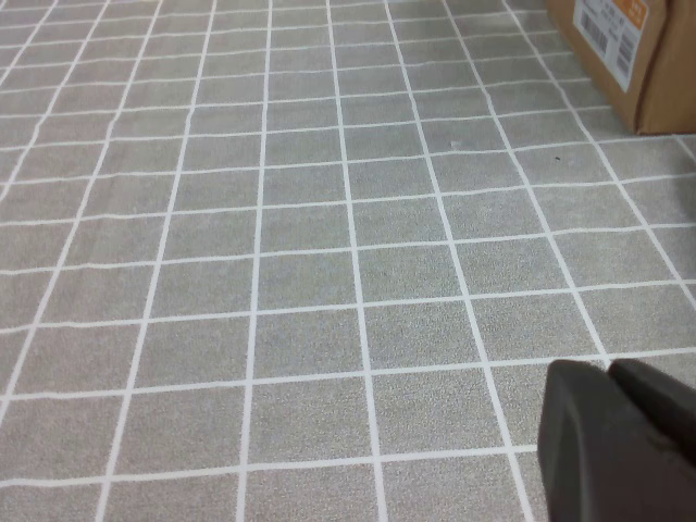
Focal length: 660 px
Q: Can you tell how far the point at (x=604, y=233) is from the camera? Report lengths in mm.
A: 331
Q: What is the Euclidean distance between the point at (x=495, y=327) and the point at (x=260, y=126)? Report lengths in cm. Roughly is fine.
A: 22
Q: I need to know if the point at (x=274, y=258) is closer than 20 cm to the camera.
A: No.
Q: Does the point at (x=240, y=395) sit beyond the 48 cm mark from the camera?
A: No.
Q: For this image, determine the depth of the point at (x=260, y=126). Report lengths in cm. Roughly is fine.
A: 42
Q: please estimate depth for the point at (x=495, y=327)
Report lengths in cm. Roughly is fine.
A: 29
